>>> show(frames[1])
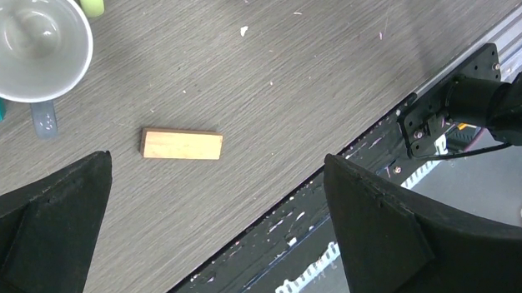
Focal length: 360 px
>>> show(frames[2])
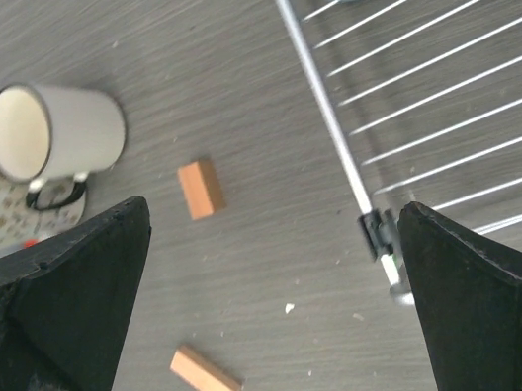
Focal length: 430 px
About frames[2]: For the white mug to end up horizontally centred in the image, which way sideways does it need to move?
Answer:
right
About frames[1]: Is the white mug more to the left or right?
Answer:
left
